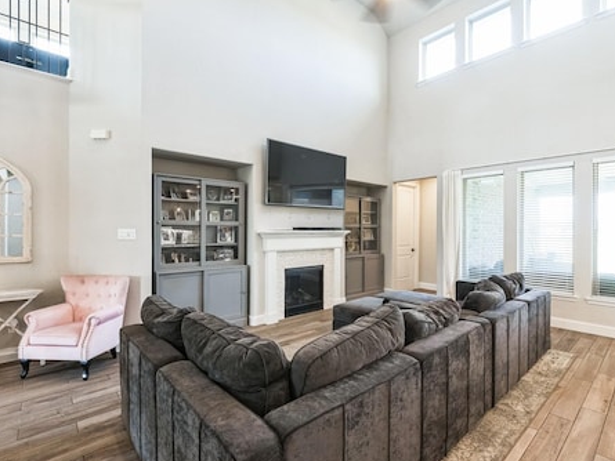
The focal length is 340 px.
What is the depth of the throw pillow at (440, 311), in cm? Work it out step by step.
Edges: (419, 310), (461, 310)
Actual size ~ 28.0 cm
Size in pixels = 461 - 419 = 42 px
Distance from the camera = focal length * actual size / size in pixels = 340 * 28.0 / 42 = 226.7 cm
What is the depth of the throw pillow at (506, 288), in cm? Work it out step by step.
Edges: (493, 274), (514, 298)
Actual size ~ 29.0 cm
Size in pixels = sqrt((514 - 493)**2 + (298 - 274)**2) = 32 px
Distance from the camera = focal length * actual size / size in pixels = 340 * 29.0 / 32 = 308.1 cm
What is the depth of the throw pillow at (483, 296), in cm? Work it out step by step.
Edges: (461, 301), (505, 301)
Actual size ~ 34.3 cm
Size in pixels = 505 - 461 = 44 px
Distance from the camera = focal length * actual size / size in pixels = 340 * 34.3 / 44 = 265.0 cm
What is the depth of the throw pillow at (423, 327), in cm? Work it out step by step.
Edges: (405, 327), (440, 327)
Actual size ~ 20.6 cm
Size in pixels = 440 - 405 = 35 px
Distance from the camera = focal length * actual size / size in pixels = 340 * 20.6 / 35 = 200.1 cm
